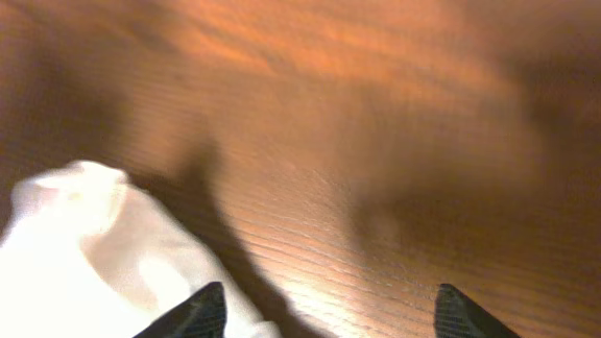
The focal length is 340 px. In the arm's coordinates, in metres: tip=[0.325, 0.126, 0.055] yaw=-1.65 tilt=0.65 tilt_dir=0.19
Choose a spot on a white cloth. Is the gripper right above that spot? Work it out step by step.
White cloth: pixel (94, 271)
Spot straight below the gripper: (358, 288)
Gap right in the picture ≈ -0.124 m
Gap up in the picture ≈ 0.006 m
Picture right, in the arm's axes = (cos(yaw), sin(yaw)) = (cos(-1.65), sin(-1.65)) = (-0.079, -0.997)
Picture up, in the arm's axes = (-sin(yaw), cos(yaw)) = (0.997, -0.079)
Move = gap right * picture right + gap up * picture up = -0.124 * (-0.079, -0.997) + 0.006 * (0.997, -0.079) = (0.016, 0.123) m
New position = tip + move = (0.325, 0.126) + (0.016, 0.123) = (0.341, 0.249) m
Distance to move = sqrt(0.016^2 + 0.123^2) = 0.124 m
Lined up (within 0.02 m)? 0.124 >= 0.02, so no
